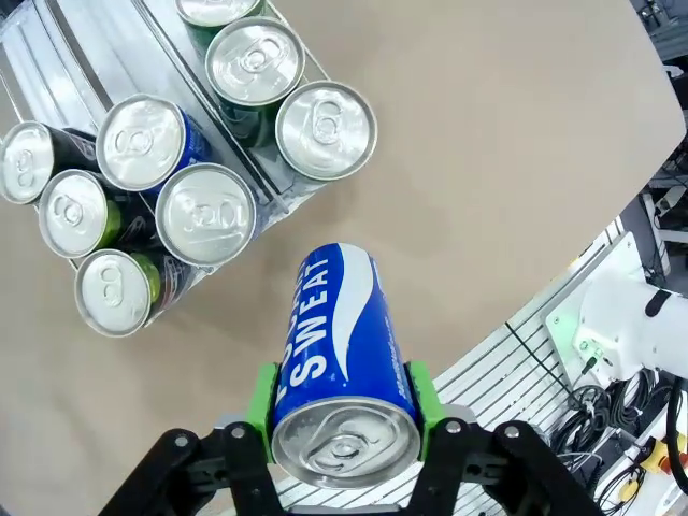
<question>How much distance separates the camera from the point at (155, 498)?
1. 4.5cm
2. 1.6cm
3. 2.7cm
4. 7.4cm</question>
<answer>4.</answer>
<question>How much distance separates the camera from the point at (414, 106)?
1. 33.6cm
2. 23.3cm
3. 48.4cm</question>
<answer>1.</answer>
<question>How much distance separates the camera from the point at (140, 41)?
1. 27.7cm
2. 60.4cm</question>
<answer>1.</answer>
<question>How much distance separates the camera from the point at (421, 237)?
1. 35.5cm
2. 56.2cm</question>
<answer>1.</answer>
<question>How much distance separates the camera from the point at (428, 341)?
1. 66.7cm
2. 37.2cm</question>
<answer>2.</answer>
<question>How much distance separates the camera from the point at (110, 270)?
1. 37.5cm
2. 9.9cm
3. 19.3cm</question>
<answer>3.</answer>
